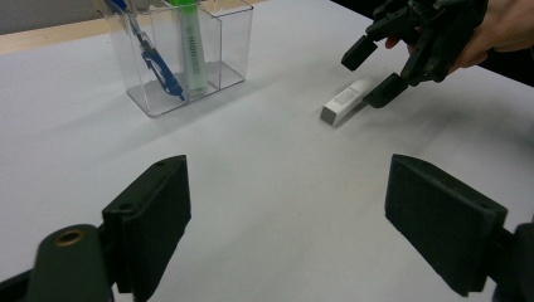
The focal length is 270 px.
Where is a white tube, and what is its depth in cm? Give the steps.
Position in the image: (345, 100)
Endpoints: (340, 92), (354, 107)
Size in pixels = √((354 - 340)² + (107 - 92)²) = 21 px
Physical size ≈ 2.3 cm
Distance from the camera = focal length · physical size / size in pixels = 270 · 2.3 / 21 = 29.6 cm
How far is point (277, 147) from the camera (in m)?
0.267
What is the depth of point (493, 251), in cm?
6.5
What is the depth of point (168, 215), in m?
0.078
